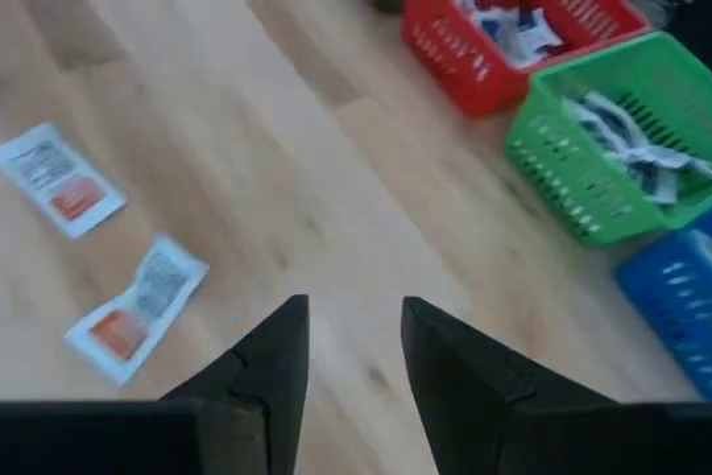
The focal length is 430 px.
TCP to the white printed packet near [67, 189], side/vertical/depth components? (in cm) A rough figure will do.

left 13, up 0 and forward 11

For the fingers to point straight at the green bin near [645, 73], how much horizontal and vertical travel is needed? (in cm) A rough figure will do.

right 23 and up 6

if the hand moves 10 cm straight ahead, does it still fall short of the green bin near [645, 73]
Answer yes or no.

yes

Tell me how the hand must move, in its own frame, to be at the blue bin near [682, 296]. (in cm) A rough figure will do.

right 19, down 6 and forward 11

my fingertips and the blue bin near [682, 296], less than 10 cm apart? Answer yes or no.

no

